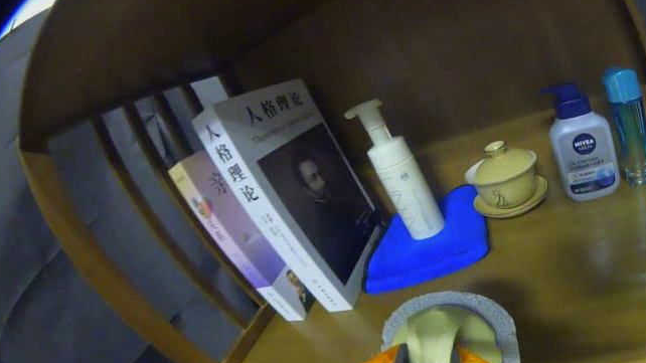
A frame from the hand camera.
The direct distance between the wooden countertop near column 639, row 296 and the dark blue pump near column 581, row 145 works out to 0.17m.
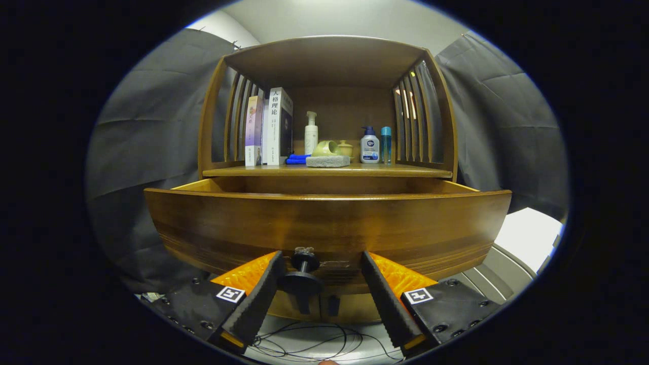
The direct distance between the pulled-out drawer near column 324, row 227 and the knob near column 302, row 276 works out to 0.05m.
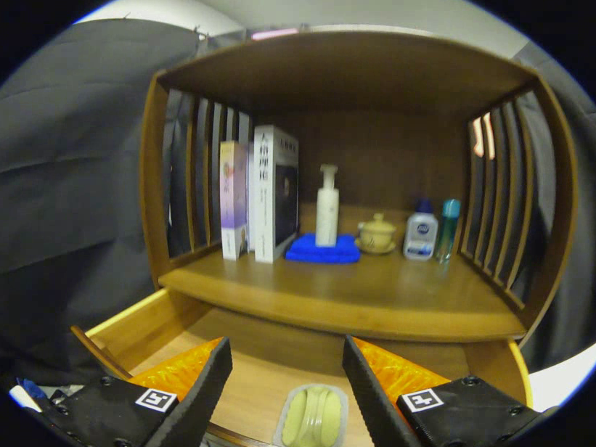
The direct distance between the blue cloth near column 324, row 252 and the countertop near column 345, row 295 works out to 0.14m.
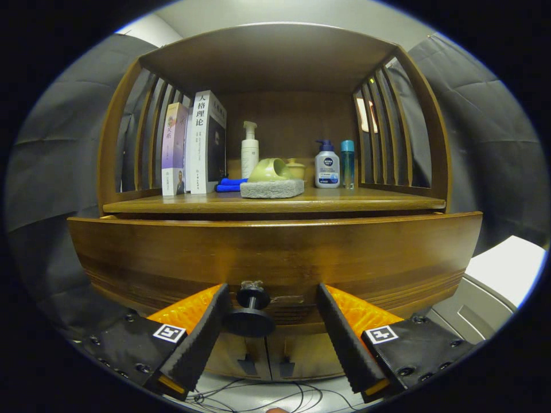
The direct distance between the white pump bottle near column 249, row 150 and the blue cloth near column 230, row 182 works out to 0.11m.
